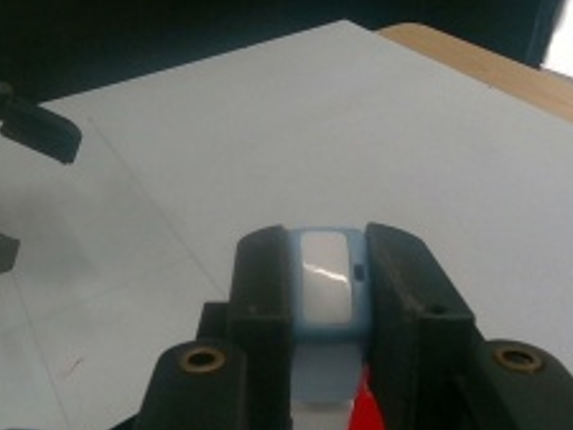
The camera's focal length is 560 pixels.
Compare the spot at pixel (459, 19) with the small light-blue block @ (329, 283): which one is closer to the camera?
Going with the small light-blue block @ (329, 283).
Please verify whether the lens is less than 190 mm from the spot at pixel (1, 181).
nope
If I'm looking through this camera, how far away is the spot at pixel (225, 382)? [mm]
Looks like 65 mm.
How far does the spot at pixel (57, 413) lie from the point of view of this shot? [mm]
The depth is 237 mm.
